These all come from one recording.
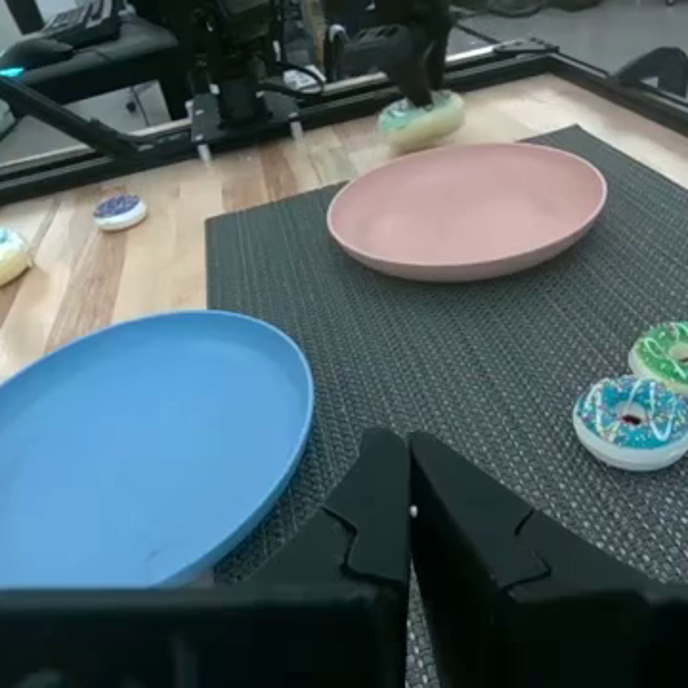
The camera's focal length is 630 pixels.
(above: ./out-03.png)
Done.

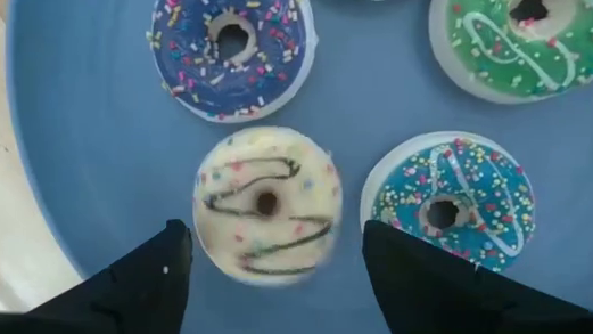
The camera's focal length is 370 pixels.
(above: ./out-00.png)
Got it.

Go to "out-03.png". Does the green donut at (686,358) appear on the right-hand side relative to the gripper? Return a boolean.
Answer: True
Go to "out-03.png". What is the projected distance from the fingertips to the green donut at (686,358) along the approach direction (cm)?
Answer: 17.3 centimetres
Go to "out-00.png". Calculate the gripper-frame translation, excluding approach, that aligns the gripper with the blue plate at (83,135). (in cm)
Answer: 6.2 centimetres to the left / 2.5 centimetres up
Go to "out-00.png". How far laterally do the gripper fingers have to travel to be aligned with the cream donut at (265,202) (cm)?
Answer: 0.3 centimetres to the left
